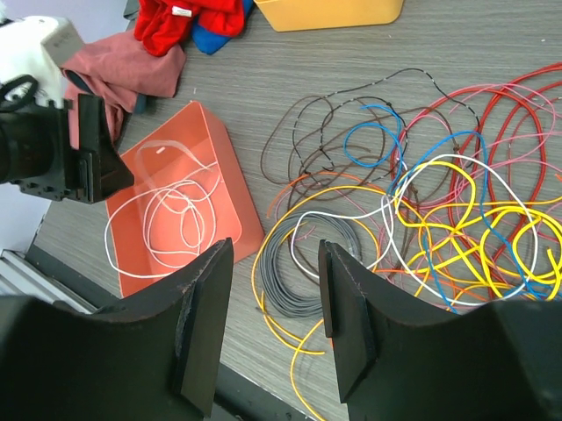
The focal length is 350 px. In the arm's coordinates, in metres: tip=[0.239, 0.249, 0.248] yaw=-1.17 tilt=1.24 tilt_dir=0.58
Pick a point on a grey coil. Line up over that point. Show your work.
Grey coil: at (295, 306)
Where the gripper would land: (380, 293)
Gap right in the picture: about -0.092 m
Gap up in the picture: about -0.011 m
Picture right, in the arm's axes = (cos(yaw), sin(yaw)) = (cos(-1.17), sin(-1.17)) = (0.390, -0.921)
Picture up, in the arm's axes = (-sin(yaw), cos(yaw)) = (0.921, 0.390)
Move = gap right * picture right + gap up * picture up = -0.092 * (0.390, -0.921) + (-0.011) * (0.921, 0.390) = (-0.046, 0.080) m
Target = tip + move = (0.239, 0.249) + (-0.046, 0.080) = (0.193, 0.329) m
Length of the move = sqrt((-0.046)^2 + 0.080^2) = 0.092 m
Already lined up (within 0.02 m)? 0.092 >= 0.02, so no
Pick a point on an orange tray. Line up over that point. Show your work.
Orange tray: at (156, 167)
Where the gripper would land: (380, 293)
Gap right in the picture: about -0.308 m
Gap up in the picture: about 0.191 m
Picture right, in the arm's axes = (cos(yaw), sin(yaw)) = (cos(-1.17), sin(-1.17)) = (0.390, -0.921)
Picture up, in the arm's axes = (-sin(yaw), cos(yaw)) = (0.921, 0.390)
Move = gap right * picture right + gap up * picture up = -0.308 * (0.390, -0.921) + 0.191 * (0.921, 0.390) = (0.056, 0.358) m
Target = tip + move = (0.239, 0.249) + (0.056, 0.358) = (0.295, 0.607) m
Length of the move = sqrt(0.056^2 + 0.358^2) = 0.362 m
Already lined up (within 0.02 m)? 0.362 >= 0.02, so no
